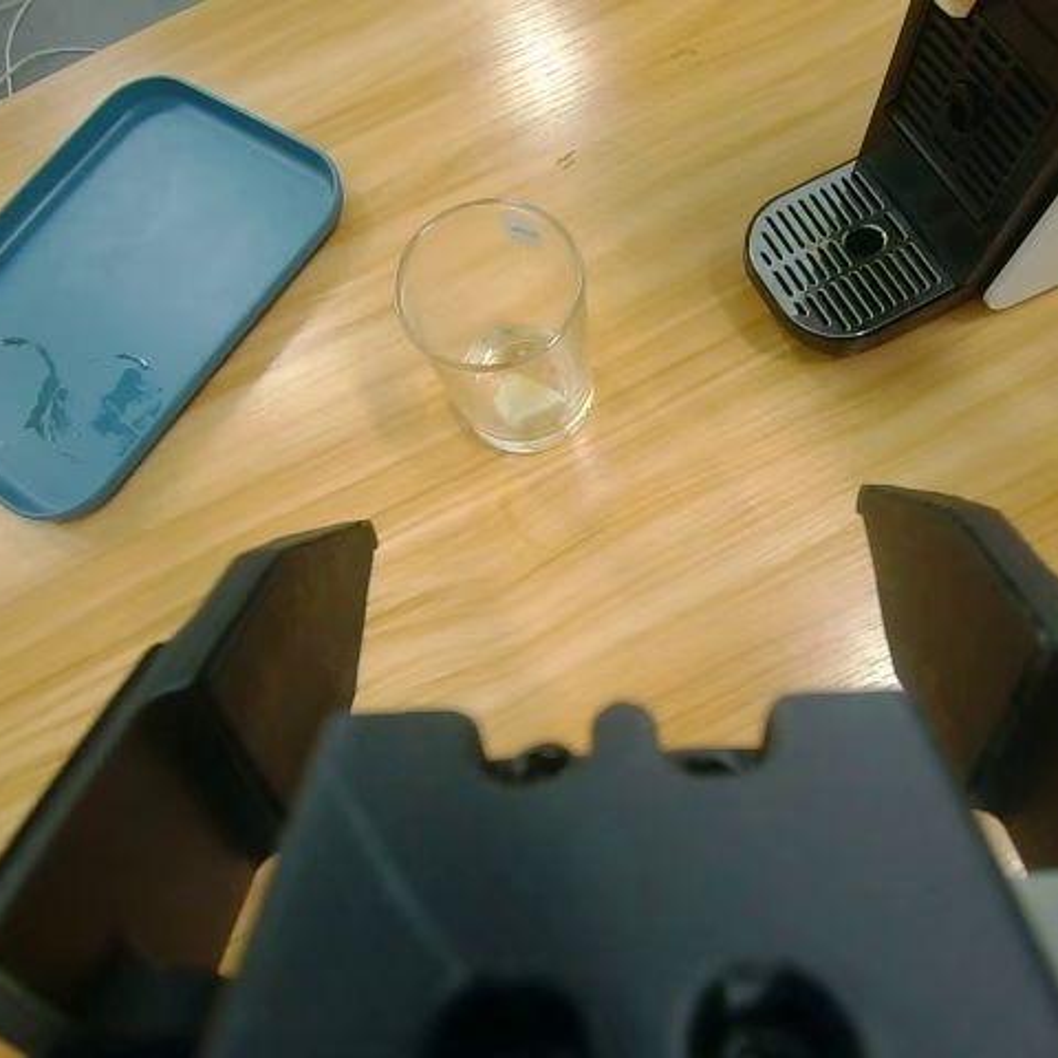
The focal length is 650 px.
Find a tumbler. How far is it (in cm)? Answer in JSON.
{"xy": [494, 325], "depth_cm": 33.3}
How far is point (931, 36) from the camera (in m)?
0.242
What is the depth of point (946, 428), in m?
0.310
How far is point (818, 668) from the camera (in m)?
0.288
